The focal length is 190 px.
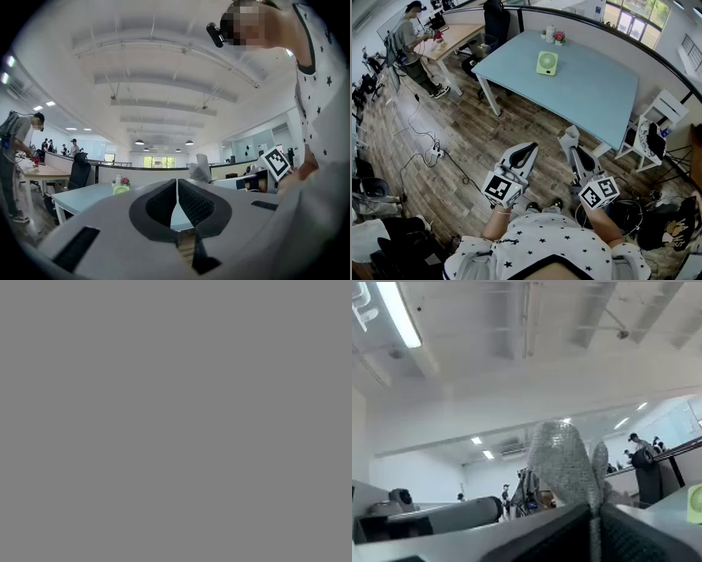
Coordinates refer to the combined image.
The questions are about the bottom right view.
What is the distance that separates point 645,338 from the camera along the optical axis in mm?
3462

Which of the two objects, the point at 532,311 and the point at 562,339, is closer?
the point at 532,311

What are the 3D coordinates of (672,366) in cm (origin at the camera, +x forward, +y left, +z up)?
(343.0, -346.5, 137.8)

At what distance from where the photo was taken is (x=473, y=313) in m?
2.470

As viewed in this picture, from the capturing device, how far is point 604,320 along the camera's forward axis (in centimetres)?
283.7

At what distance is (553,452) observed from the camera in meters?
0.119

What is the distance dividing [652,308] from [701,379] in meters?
2.535

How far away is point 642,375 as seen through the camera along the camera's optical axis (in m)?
3.353

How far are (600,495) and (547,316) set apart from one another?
3222mm

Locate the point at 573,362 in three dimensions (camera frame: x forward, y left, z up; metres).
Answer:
(3.382, -0.835, 1.138)

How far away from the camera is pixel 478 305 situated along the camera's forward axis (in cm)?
237.4

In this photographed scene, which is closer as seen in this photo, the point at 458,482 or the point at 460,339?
the point at 460,339

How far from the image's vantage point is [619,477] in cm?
197.6

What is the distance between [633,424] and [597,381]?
2.807 metres

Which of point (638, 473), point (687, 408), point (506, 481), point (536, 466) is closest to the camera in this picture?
point (536, 466)

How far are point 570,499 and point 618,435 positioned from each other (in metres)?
5.874

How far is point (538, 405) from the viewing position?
10.243ft

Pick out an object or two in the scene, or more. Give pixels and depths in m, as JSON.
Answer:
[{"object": "folded tuft", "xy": [565, 456], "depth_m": 0.114}]
